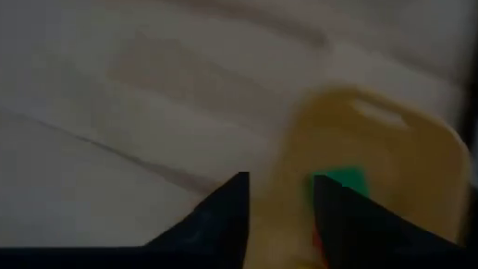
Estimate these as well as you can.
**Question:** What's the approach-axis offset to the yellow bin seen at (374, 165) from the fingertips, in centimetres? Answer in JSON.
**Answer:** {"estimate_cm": 9.6}

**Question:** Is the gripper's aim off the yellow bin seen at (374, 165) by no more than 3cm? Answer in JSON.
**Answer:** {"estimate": false}

